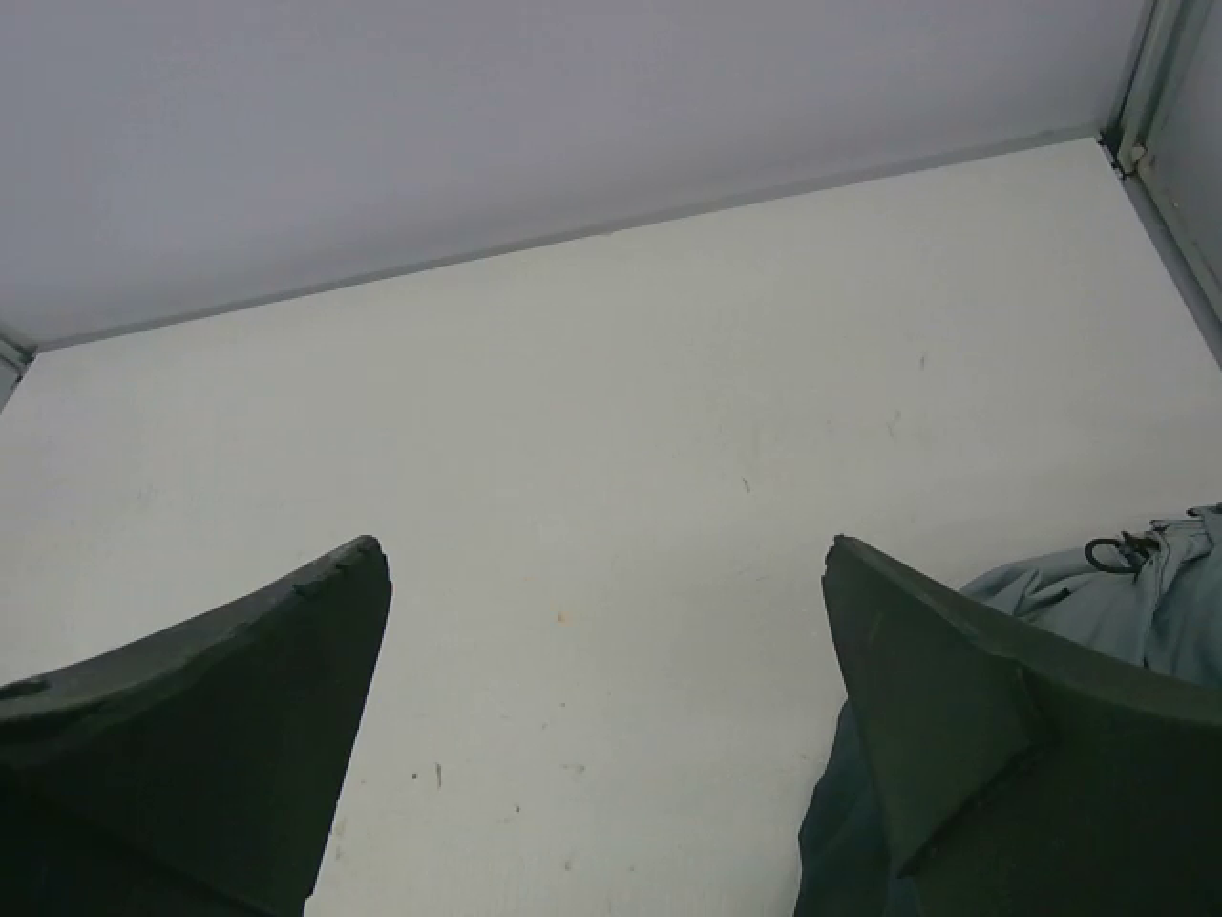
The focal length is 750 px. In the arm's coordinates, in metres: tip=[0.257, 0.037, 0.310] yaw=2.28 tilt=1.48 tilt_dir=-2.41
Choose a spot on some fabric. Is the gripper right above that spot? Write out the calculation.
Fabric: pixel (1135, 597)
Spot straight below the gripper: (771, 807)
Offset right in the image: about 0.163 m
Offset up in the image: about 0.053 m
Image right, in the arm's axes = (cos(yaw), sin(yaw)) = (cos(2.28), sin(2.28)) = (-0.651, 0.759)
Image up, in the arm's axes = (-sin(yaw), cos(yaw)) = (-0.759, -0.651)
Move = offset right * image right + offset up * image up = 0.163 * (-0.651, 0.759) + 0.053 * (-0.759, -0.651) = (-0.146, 0.089) m
New position = tip + move = (0.257, 0.037) + (-0.146, 0.089) = (0.111, 0.126) m
Length of the move = sqrt((-0.146)^2 + 0.089^2) = 0.171 m
Lined up (within 0.02 m)? 0.171 >= 0.02, so no
